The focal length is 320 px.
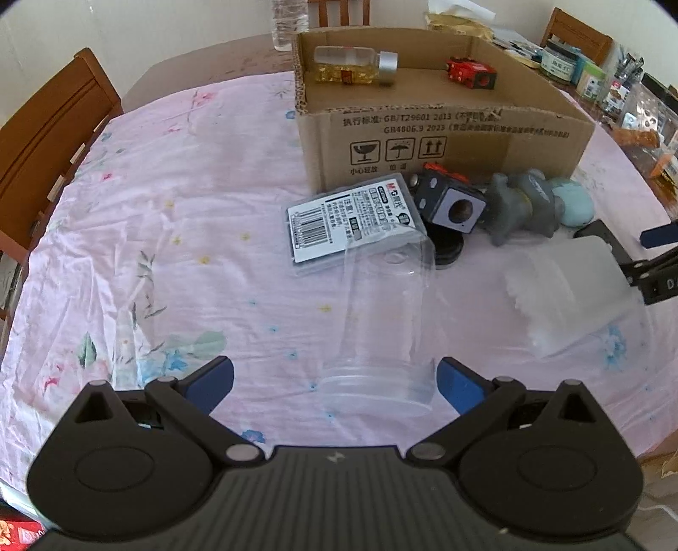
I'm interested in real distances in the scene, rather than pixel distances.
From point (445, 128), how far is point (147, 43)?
4.572 ft

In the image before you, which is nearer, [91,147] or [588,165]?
[588,165]

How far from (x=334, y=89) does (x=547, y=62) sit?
0.47 metres

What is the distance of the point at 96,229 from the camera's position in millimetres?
229

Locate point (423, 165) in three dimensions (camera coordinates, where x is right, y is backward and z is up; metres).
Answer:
(0.063, -0.208, 0.085)

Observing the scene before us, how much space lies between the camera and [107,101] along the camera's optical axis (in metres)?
0.40

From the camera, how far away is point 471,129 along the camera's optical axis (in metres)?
0.18

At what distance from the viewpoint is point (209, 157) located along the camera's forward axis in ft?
0.87

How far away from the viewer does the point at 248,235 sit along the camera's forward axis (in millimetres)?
217

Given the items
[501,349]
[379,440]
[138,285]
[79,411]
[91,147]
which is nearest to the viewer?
[79,411]

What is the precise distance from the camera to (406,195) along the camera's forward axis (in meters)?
0.20

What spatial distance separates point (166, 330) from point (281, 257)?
91 mm

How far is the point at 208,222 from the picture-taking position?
223 millimetres

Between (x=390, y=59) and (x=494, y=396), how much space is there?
337mm

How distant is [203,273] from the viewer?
0.20 m

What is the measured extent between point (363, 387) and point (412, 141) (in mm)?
157

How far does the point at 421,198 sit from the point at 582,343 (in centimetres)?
15.1

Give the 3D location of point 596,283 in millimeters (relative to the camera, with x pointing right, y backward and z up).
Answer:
(161, -146, 1)

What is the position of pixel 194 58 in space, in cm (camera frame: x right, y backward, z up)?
(-28.3, -46.6, 45.3)

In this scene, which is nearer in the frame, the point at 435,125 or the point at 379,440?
the point at 379,440

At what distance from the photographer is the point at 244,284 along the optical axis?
19.8 cm

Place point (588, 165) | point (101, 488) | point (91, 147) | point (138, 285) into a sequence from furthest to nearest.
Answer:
point (91, 147) → point (588, 165) → point (138, 285) → point (101, 488)

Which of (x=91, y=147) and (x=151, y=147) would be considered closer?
(x=151, y=147)
